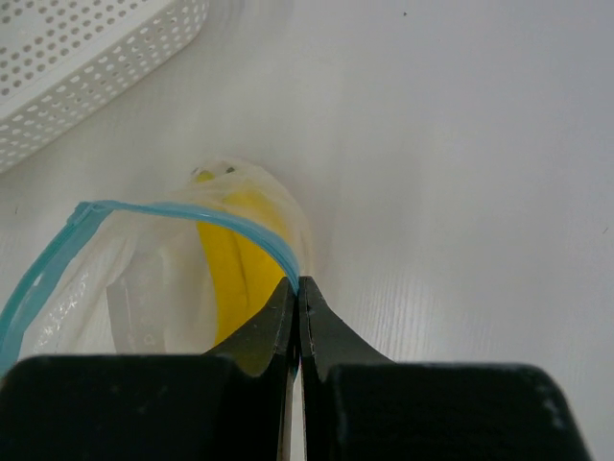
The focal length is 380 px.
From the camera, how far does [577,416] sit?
0.304 m

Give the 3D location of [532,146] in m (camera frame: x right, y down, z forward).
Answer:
(0.196, -0.076, 0.323)

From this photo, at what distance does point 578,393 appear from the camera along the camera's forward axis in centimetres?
30.7

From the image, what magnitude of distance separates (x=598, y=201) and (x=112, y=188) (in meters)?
0.414

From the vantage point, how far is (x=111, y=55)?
256mm

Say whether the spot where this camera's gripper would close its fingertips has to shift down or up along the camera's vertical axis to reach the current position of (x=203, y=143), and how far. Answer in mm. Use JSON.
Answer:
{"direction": "up", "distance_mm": 96}

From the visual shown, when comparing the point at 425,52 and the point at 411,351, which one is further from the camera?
the point at 425,52

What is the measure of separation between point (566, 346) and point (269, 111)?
31.8 cm

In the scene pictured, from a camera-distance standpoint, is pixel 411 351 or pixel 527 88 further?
pixel 527 88

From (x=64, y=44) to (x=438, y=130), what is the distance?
13.01 inches

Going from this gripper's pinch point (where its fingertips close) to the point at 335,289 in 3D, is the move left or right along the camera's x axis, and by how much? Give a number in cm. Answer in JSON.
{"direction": "right", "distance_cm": 2.7}

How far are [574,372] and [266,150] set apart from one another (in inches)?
12.44

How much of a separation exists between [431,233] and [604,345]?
172mm

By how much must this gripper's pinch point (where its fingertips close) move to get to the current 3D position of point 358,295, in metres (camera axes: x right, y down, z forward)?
(0.046, 0.030, 0.160)

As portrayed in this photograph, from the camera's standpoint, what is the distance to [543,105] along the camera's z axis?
0.326m

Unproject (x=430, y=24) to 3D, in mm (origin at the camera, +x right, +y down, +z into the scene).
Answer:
(110, -186, 331)

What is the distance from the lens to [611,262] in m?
0.316

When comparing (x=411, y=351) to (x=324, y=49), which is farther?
(x=324, y=49)

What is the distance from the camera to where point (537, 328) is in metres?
0.310

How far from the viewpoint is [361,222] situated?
0.314 m

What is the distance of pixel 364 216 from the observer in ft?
1.032

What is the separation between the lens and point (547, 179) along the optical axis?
0.321 metres

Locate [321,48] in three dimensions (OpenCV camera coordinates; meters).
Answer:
(0.013, -0.162, 0.327)

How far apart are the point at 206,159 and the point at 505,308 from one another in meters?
0.279

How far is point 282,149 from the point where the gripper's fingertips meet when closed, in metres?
0.193
